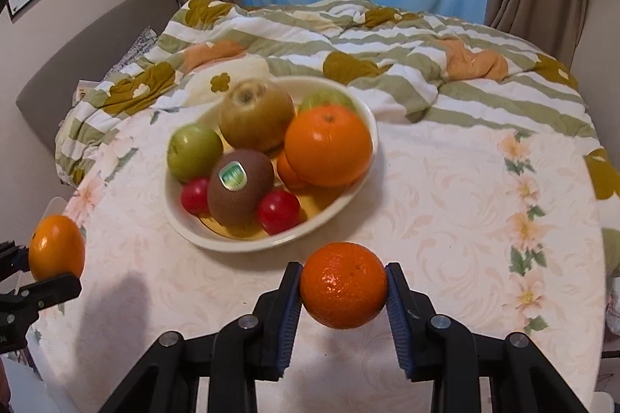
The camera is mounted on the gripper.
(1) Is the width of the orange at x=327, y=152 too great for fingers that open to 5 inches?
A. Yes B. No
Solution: B
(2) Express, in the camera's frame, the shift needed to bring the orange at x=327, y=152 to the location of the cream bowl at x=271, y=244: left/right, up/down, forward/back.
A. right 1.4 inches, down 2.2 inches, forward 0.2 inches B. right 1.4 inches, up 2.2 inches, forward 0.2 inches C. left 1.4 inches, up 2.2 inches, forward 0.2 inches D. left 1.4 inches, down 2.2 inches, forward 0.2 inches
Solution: D
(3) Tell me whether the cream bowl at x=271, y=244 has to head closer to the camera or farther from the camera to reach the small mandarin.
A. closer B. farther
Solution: A
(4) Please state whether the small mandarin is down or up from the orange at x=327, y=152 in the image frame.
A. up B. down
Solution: B
